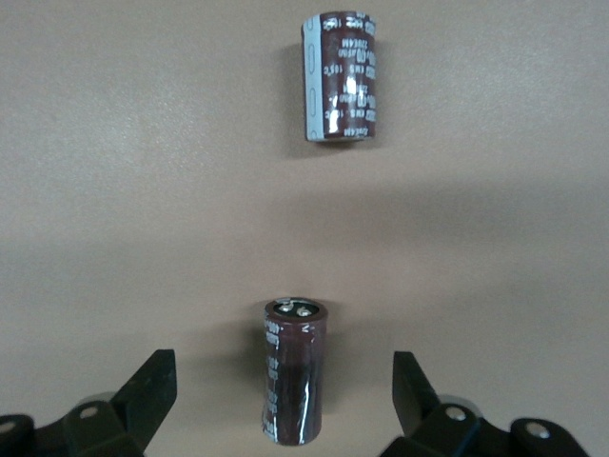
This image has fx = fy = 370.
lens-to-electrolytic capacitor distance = 0.16 meters
